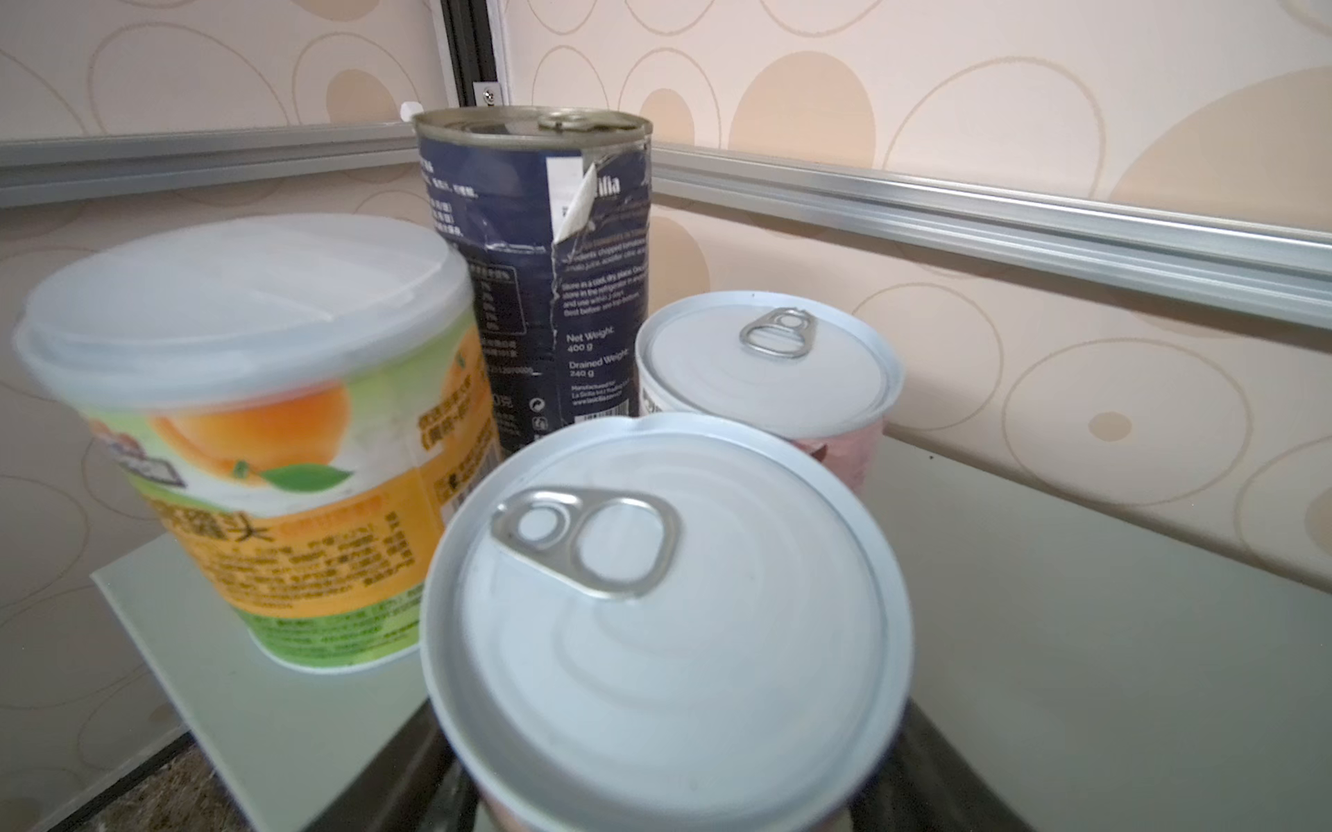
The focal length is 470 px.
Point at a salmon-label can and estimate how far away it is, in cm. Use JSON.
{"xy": [663, 611], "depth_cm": 6.8}
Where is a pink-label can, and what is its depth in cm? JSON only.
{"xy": [767, 360], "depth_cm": 13.6}
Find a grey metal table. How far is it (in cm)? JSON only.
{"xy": [1081, 611], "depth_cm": 14.0}
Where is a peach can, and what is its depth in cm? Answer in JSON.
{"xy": [252, 432], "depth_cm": 8.0}
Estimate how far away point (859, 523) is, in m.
0.083
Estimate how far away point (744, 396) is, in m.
0.122
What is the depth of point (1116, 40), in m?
0.208
